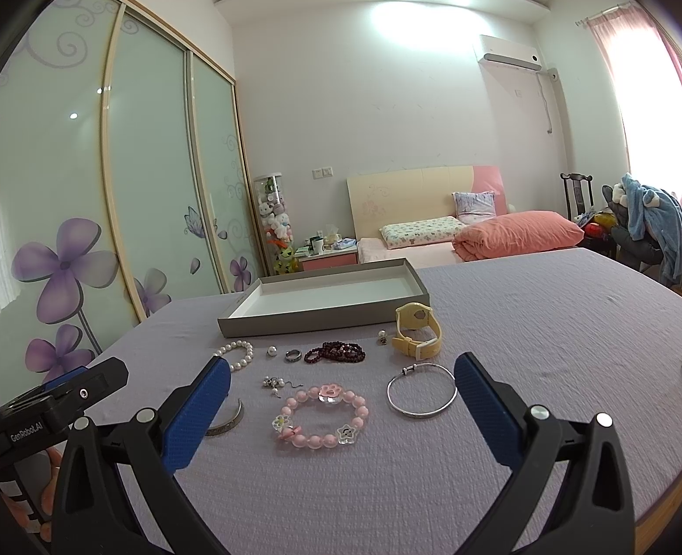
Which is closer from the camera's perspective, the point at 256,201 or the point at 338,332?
the point at 338,332

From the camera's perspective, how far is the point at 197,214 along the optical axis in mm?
1468

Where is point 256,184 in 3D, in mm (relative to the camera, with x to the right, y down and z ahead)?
(-741, -810, 2181)

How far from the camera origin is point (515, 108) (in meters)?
1.964

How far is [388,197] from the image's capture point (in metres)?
2.258

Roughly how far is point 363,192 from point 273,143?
95.5 centimetres

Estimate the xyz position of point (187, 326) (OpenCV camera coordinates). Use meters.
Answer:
(-0.311, 0.099, 0.475)

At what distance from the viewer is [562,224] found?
1083 millimetres

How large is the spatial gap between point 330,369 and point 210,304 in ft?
1.370

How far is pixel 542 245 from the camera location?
1095mm

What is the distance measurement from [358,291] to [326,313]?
0.144 meters

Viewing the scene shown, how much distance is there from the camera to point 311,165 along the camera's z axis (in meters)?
2.259

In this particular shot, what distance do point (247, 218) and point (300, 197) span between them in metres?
0.511

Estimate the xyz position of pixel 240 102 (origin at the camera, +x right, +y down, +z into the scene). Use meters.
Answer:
(-0.969, -1.690, 2.076)

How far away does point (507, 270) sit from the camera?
0.482 metres

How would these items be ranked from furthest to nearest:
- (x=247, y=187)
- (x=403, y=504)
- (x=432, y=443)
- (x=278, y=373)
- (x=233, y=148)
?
1. (x=247, y=187)
2. (x=233, y=148)
3. (x=278, y=373)
4. (x=432, y=443)
5. (x=403, y=504)

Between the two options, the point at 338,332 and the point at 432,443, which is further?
the point at 338,332

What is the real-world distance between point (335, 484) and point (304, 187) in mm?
2389

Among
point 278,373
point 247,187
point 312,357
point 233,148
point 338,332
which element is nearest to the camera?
point 278,373

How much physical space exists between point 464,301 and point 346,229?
2082 mm

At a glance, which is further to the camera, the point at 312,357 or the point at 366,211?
the point at 366,211

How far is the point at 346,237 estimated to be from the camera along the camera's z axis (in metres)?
2.429

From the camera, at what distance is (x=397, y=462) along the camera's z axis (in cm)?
16.5
